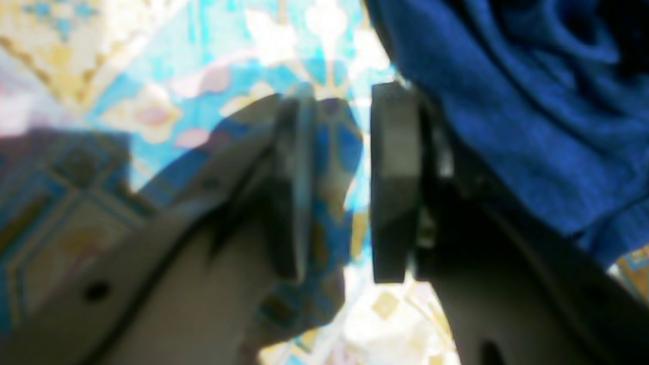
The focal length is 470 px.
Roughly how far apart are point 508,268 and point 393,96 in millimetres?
41

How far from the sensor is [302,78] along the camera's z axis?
12.5 centimetres

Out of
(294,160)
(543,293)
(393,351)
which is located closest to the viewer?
(543,293)

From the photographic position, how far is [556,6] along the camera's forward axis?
12.9 cm

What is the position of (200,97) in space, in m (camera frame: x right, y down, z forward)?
(-0.030, -0.021, 0.115)

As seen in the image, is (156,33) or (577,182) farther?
(577,182)

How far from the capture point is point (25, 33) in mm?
99

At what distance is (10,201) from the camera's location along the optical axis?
0.10 metres

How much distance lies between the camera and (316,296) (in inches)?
5.41

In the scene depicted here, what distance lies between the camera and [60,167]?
10.5 cm

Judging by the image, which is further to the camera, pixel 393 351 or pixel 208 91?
pixel 393 351

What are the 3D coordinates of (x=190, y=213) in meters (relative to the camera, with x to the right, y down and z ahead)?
(-0.021, 0.005, 0.075)

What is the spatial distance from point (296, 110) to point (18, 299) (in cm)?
7.2

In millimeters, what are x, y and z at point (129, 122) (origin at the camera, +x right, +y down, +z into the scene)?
(-44, -14, 110)

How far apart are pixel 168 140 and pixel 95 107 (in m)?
0.02

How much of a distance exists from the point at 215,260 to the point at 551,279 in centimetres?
5.1

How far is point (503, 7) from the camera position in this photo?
132mm

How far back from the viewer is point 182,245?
70 millimetres

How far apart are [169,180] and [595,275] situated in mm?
92

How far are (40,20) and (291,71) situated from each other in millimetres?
56

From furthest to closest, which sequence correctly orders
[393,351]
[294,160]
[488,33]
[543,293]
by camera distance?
1. [393,351]
2. [488,33]
3. [294,160]
4. [543,293]

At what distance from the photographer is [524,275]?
0.07 metres

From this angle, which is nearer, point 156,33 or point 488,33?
point 156,33
